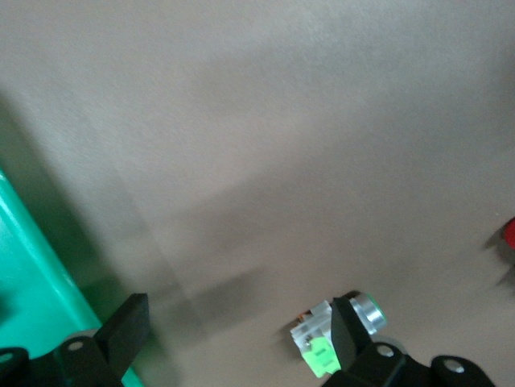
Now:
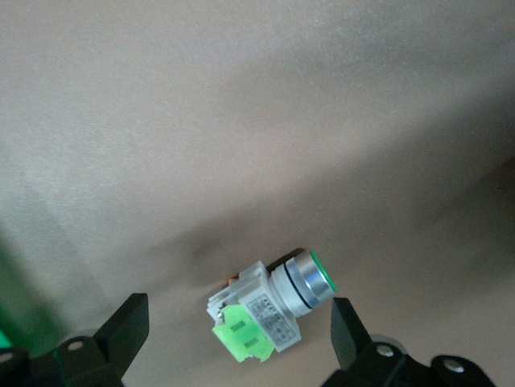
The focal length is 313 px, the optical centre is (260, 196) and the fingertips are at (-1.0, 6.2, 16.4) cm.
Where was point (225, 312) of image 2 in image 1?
[313, 343]
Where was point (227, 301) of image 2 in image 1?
[311, 334]
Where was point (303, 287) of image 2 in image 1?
[365, 320]
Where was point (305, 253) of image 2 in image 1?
[362, 295]
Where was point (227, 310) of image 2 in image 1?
[314, 341]
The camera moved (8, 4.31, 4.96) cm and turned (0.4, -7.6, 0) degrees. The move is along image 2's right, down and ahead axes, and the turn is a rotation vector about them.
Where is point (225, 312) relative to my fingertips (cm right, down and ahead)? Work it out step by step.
Match in image 1: (313, 343)
Lens distortion: small
Corrected for the turn = (313, 343) rotated by (-0.4, 7.6, 0) degrees = (357, 350)
Parallax in x = 357 - 225 = 132 px
Pixels from centre = 357 - 260 = 97 px
Depth = (focal length * move right - pixels from centre * move ahead) / parallax = (313 * 8 - 97 * 4.96) / 132 = (2504 - 481.12) / 132 = 2022.88 / 132 = 15.3 cm
Right of the camera = (x - centre x) * depth / focal length = (225 - 260) * 15.3 / 313 = -1.7 cm
Down from the camera = (y - centre y) * depth / focal length = (312 - 196) * 15.3 / 313 = 5.7 cm
From the fingertips = (right, down, depth) - fingertips = (-1.7, 5.7, 15.3) - (-1.0, 6.2, 16.4) = (-0.7, -0.5, -1.1) cm
Would closing now pinch that exact spot? yes
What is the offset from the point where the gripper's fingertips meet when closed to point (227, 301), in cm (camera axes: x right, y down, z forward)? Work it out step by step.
Match in image 1: (311, 334)
Lens distortion: small
Corrected for the turn = (311, 334) rotated by (-0.4, 7.6, 0) degrees = (355, 341)
Parallax in x = 355 - 227 = 128 px
Pixels from centre = 355 - 260 = 95 px
Depth = (focal length * move right - pixels from centre * move ahead) / parallax = (313 * 8 - 95 * 4.96) / 128 = (2504 - 471.2) / 128 = 2032.8 / 128 = 15.9 cm
Right of the camera = (x - centre x) * depth / focal length = (227 - 260) * 15.9 / 313 = -1.7 cm
Down from the camera = (y - centre y) * depth / focal length = (301 - 196) * 15.9 / 313 = 5.3 cm
From the fingertips = (right, down, depth) - fingertips = (-1.7, 5.3, 15.9) - (-1.0, 6.2, 16.4) = (-0.7, -0.9, -0.5) cm
Would closing now pinch that exact spot? yes
